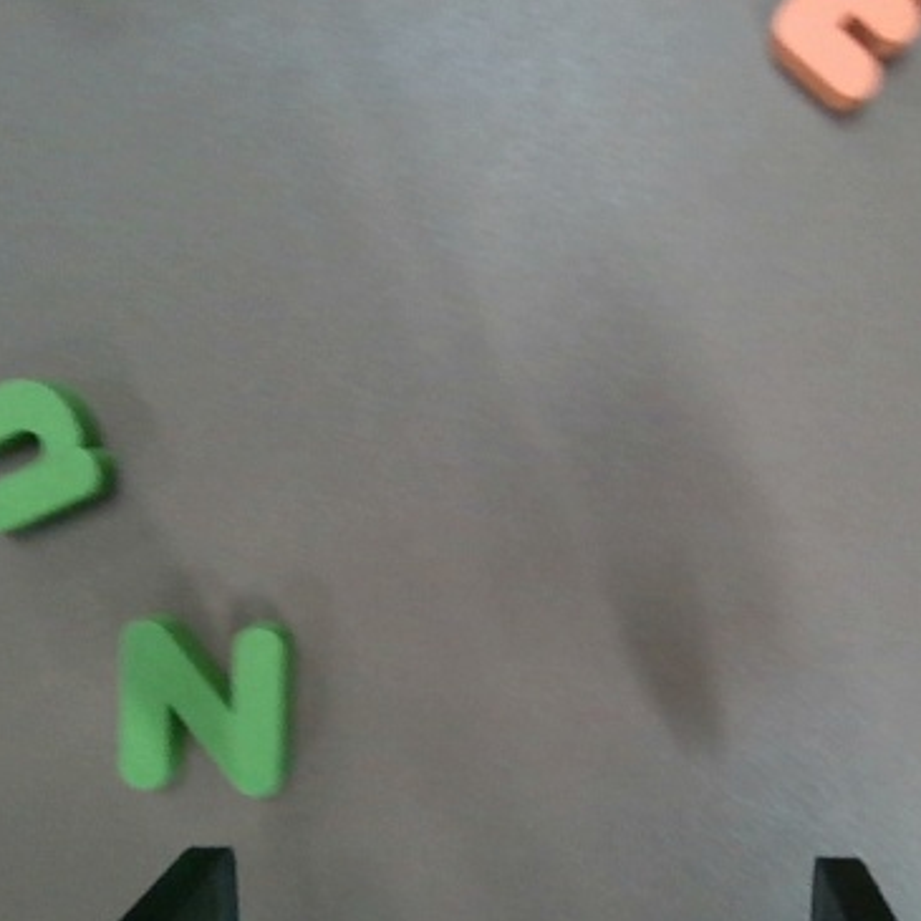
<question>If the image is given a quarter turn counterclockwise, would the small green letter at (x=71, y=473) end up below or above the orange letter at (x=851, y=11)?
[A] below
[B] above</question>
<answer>[A]</answer>
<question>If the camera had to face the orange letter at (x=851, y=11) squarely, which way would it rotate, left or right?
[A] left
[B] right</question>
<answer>[B]</answer>
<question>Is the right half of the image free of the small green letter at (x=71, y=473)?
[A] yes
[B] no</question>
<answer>[A]</answer>
